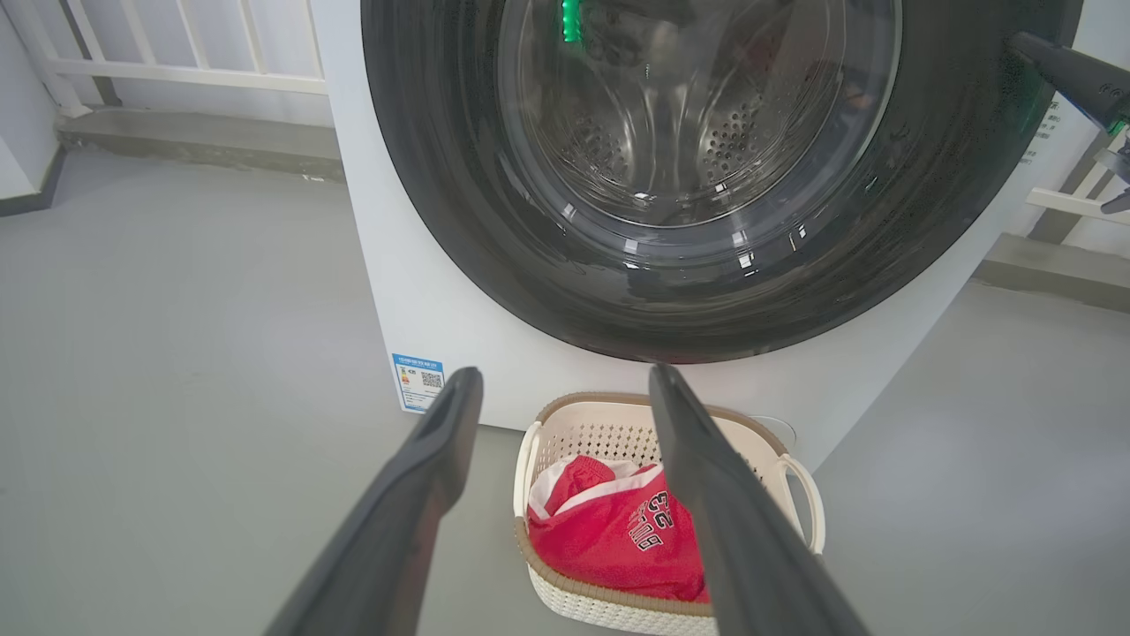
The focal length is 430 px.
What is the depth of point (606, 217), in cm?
44.0
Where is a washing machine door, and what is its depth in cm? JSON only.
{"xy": [440, 177], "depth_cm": 37.5}
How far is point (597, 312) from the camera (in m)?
0.432
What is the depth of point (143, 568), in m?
0.461
